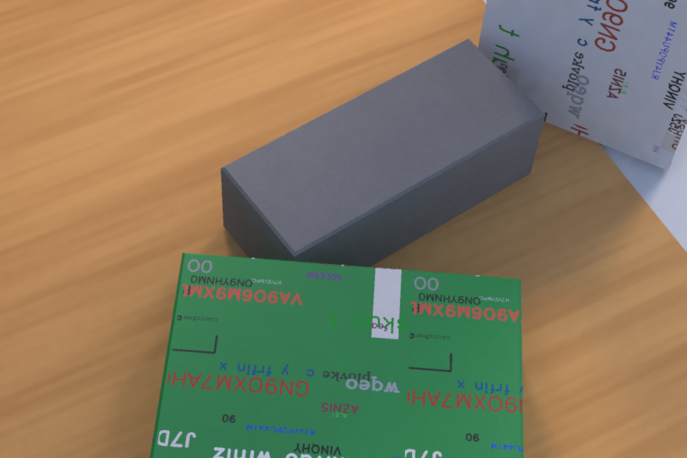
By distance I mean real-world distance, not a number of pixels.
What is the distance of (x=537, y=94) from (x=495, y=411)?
0.113 metres

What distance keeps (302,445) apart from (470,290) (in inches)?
2.28

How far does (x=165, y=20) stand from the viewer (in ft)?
1.347

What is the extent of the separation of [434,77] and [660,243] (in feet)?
0.252

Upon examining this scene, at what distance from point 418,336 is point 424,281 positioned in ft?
0.051

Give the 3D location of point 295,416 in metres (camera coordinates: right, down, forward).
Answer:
(-0.011, 0.042, 0.306)

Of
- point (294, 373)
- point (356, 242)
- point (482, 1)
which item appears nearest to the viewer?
point (294, 373)

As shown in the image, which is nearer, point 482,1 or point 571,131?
point 571,131

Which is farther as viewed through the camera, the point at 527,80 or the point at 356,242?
the point at 527,80

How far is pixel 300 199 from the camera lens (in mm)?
340

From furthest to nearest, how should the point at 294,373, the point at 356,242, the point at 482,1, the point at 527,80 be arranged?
the point at 482,1 → the point at 527,80 → the point at 356,242 → the point at 294,373

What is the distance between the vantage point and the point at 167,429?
302 mm

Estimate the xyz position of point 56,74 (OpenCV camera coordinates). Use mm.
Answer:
(-84, -45, 396)

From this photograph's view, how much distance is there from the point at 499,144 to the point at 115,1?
0.437 ft

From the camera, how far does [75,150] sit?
381mm

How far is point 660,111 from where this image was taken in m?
0.369

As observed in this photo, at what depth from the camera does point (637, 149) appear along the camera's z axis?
1.261 ft

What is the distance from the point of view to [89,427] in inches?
13.05

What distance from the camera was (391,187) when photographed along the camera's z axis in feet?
1.128

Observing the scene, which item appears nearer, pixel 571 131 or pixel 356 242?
pixel 356 242

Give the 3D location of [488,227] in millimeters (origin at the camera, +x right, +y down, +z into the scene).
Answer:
(40, 0, 371)

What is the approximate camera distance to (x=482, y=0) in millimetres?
421

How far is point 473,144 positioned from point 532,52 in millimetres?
39
